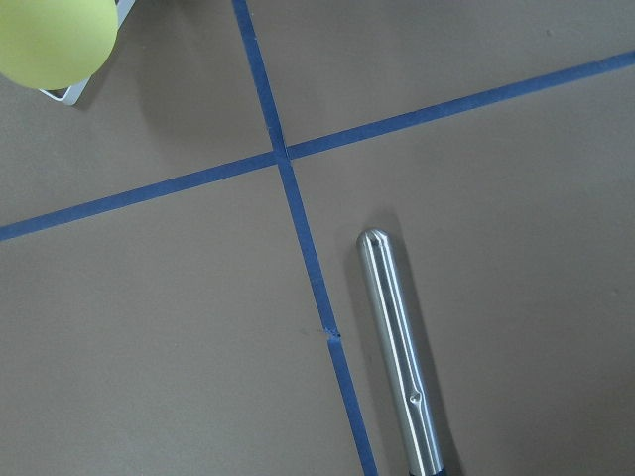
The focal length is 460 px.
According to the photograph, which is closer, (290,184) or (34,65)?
(34,65)

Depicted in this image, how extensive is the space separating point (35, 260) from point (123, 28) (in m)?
0.18

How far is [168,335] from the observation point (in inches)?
13.34

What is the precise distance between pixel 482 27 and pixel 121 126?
0.876 ft

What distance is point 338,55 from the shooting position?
32.8 centimetres

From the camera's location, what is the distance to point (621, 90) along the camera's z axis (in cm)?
32.7

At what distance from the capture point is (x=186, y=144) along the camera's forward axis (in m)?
0.33

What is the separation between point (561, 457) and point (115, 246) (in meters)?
0.36

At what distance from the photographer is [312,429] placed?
34.1 cm

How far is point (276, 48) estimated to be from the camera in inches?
12.92

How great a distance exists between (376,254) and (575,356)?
166 millimetres

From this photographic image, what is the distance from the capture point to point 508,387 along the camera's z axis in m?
0.34

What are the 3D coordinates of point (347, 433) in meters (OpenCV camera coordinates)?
(0.022, 0.143, 0.341)

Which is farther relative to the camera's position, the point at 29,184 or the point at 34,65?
the point at 29,184

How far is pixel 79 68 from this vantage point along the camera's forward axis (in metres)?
0.25

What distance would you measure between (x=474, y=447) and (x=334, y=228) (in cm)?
19.2

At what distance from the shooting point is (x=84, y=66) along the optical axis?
0.810 ft

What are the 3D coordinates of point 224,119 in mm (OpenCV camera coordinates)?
(-67, -87, 331)

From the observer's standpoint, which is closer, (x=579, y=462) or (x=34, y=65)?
(x=34, y=65)

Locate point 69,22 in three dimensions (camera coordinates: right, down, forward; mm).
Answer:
(-121, -107, 224)

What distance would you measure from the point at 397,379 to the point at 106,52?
27.4 centimetres
